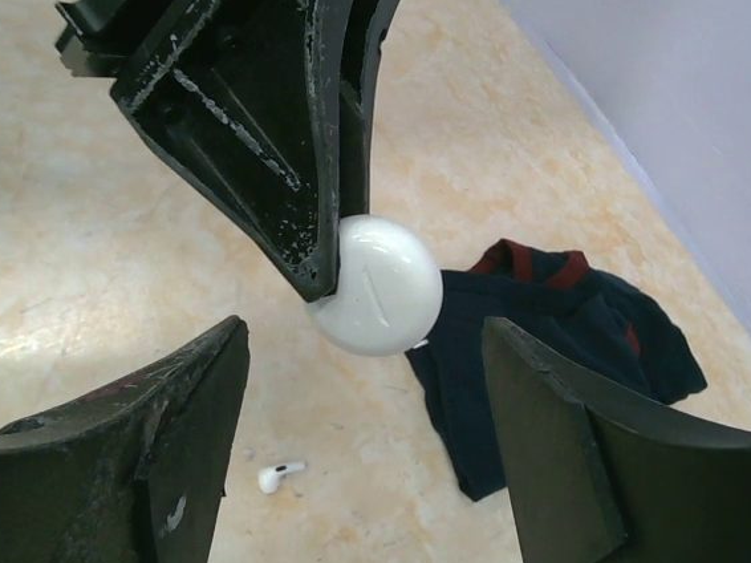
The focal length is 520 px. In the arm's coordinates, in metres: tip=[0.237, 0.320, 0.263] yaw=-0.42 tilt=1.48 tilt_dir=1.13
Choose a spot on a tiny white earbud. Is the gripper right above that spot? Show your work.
Tiny white earbud: pixel (270, 477)
Spot straight below the gripper: (254, 489)
Gap right in the picture ≈ 0.007 m
Gap up in the picture ≈ 0.005 m
Picture right, in the arm's axes = (cos(yaw), sin(yaw)) = (cos(-0.42), sin(-0.42)) = (0.913, -0.408)
Picture up, in the arm's axes = (-sin(yaw), cos(yaw)) = (0.408, 0.913)
Move = gap right · picture right + gap up · picture up = 0.007 · (0.913, -0.408) + 0.005 · (0.408, 0.913) = (0.008, 0.002) m
New position = tip + move = (0.237, 0.320) + (0.008, 0.002) = (0.245, 0.322) m
Length of the move = √(0.008² + 0.002²) = 0.008 m
Lined up (within 0.02 m)? 0.008 < 0.02, so yes
